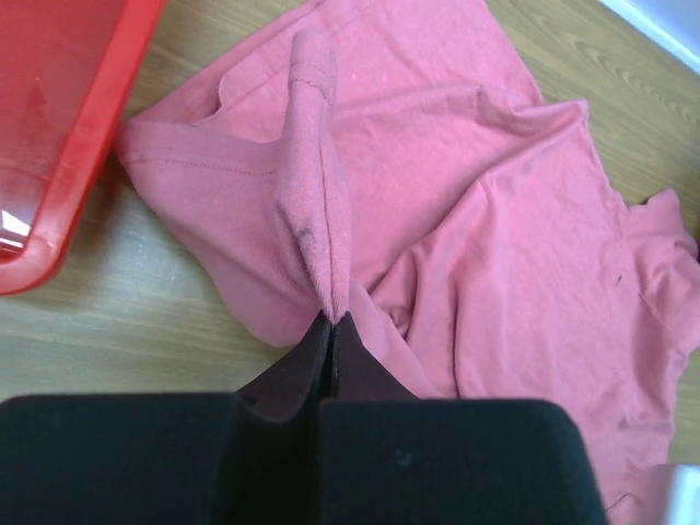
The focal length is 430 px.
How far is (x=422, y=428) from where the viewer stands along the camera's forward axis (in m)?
0.032

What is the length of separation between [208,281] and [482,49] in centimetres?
30.7

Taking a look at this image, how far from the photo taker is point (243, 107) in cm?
27.6

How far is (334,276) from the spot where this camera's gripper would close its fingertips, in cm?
2.0

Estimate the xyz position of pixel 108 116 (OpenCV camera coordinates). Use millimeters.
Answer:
(-106, -65, 183)

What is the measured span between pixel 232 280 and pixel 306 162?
0.318ft

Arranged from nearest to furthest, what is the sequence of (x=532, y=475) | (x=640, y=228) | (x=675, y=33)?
(x=532, y=475), (x=640, y=228), (x=675, y=33)

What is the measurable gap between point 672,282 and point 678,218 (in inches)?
3.36

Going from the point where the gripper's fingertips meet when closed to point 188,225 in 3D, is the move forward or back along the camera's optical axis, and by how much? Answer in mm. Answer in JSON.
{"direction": "forward", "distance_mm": 58}

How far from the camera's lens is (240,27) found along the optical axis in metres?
0.291

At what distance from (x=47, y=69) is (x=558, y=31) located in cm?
44.1

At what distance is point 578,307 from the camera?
40.6 centimetres

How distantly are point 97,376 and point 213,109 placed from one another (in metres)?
0.175

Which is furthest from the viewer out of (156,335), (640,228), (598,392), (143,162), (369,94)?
(640,228)

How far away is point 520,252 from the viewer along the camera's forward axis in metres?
0.380

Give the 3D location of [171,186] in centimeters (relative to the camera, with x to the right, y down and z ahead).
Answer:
(-9.0, -4.0, 21.1)

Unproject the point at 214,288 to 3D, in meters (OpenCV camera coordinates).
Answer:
(-0.087, 0.013, 0.271)

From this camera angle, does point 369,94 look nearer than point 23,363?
No

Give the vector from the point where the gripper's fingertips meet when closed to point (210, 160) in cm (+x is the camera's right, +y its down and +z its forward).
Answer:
(-6.3, -7.1, 5.9)

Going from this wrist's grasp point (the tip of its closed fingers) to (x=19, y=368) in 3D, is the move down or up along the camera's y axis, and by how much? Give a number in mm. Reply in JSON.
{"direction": "down", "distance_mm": 35}

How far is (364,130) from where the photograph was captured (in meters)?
0.323

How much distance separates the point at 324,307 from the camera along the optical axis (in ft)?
0.448

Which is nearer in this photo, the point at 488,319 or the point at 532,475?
the point at 532,475

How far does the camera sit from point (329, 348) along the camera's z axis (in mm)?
111

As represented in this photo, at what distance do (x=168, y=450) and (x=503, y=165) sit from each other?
378mm

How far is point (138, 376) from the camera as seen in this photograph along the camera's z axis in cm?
25.0

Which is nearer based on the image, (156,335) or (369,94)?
(156,335)
